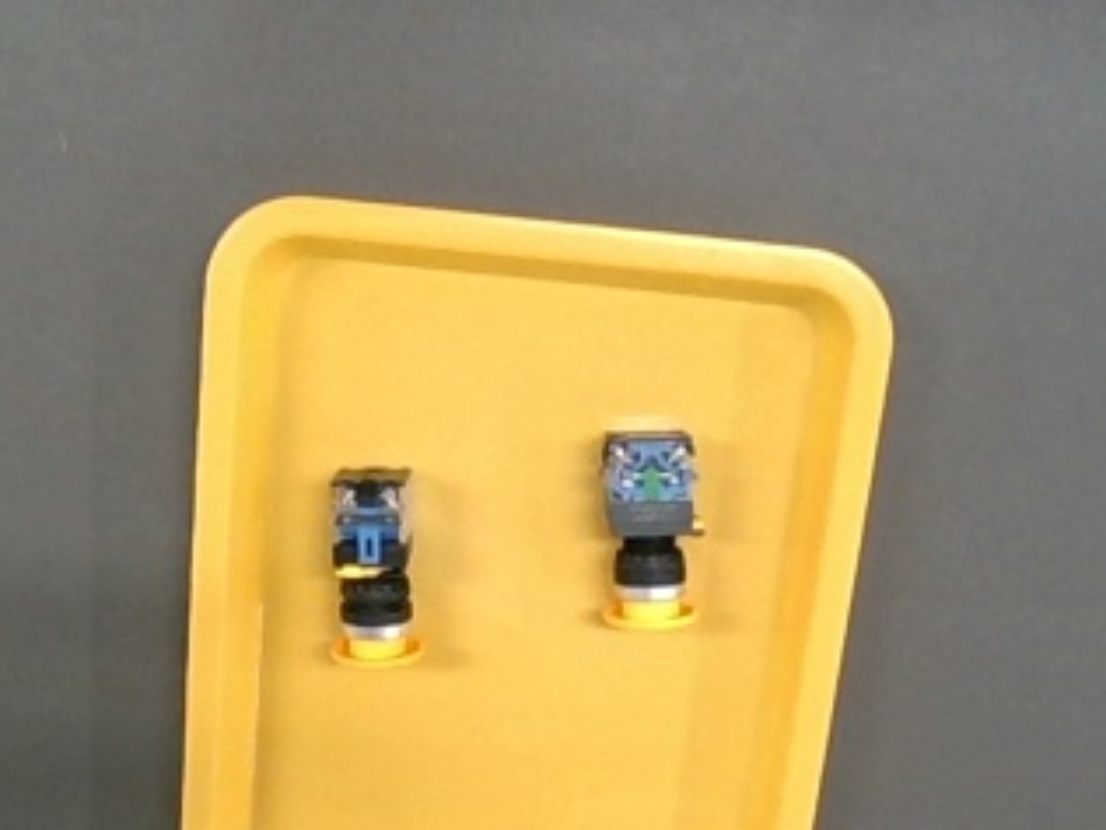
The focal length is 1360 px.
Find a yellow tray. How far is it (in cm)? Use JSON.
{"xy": [551, 814], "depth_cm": 59.9}
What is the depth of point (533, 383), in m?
0.553
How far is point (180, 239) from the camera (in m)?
0.544
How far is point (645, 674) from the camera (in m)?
0.582
